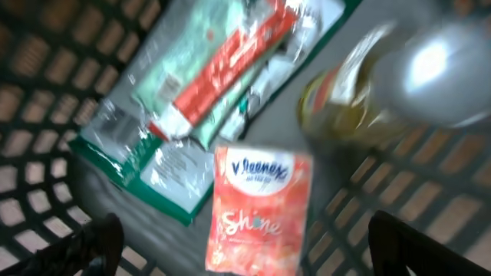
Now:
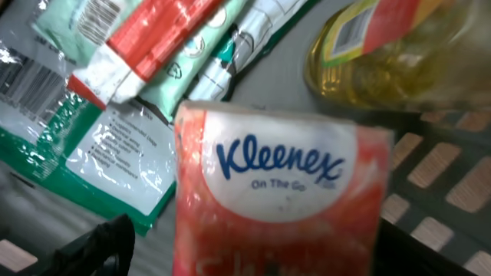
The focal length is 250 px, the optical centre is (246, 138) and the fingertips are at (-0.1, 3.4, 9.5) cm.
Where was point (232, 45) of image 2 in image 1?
[246, 101]
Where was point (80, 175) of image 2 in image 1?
[148, 184]
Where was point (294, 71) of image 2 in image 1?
[289, 115]
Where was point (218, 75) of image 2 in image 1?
[237, 120]
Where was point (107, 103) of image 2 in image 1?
[171, 139]
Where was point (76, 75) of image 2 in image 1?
[154, 123]
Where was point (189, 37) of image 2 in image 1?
[219, 99]
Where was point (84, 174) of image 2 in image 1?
[151, 183]
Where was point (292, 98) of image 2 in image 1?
[288, 132]
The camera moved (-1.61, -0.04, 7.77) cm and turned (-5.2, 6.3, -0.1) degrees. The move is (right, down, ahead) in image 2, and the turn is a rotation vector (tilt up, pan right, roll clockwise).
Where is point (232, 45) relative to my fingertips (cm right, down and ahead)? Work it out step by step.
In image 1: (246, 101)
Lens distortion: small
Corrected for the turn = (246, 101) rotated by (5.2, -6.3, 0.1) degrees = (218, 77)
Parallax in y = 77 - 45 = 32 px
Pixels from centre = 77 - 138 = -61 px
Depth = (focal length × move down - pixels from centre × move ahead) / parallax = (250 × (-0.04) - (-61) × 7.77) / 32 = (-10 - (-473.97)) / 32 = 463.97 / 32 = 14.5 cm
Right of the camera = (x - centre x) × depth / focal length = (232 - 246) × 14.5 / 250 = -0.8 cm
Down from the camera = (y - centre y) × depth / focal length = (45 - 138) × 14.5 / 250 = -5.4 cm
Offset = (right, down, depth) - fingertips = (-0.8, -5.4, 14.5) - (-0.1, 3.4, 9.5) = (-0.7, -8.8, 5.0) cm
If I closed now, would that point be between the fingertips? no
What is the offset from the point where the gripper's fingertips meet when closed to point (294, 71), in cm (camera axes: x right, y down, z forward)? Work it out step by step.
In image 1: (289, 115)
Lens distortion: small
Corrected for the turn = (289, 115) rotated by (5.2, -6.3, 0.1) degrees = (262, 92)
Parallax in x = 262 - 294 = -32 px
Pixels from centre = 262 - 246 = 16 px
Depth = (focal length × move right - pixels from centre × move ahead) / parallax = (250 × (-1.61) - 16 × 7.77) / (-32) = (-402.5 - 124.32) / (-32) = -526.82 / (-32) = 16.5 cm
Right of the camera = (x - centre x) × depth / focal length = (294 - 246) × 16.5 / 250 = 3.2 cm
Down from the camera = (y - centre y) × depth / focal length = (71 - 138) × 16.5 / 250 = -4.4 cm
Offset = (right, down, depth) - fingertips = (3.2, -4.4, 16.5) - (-0.1, 3.4, 9.5) = (3.3, -7.8, 7.0) cm
If I closed now, would that point be between the fingertips? no
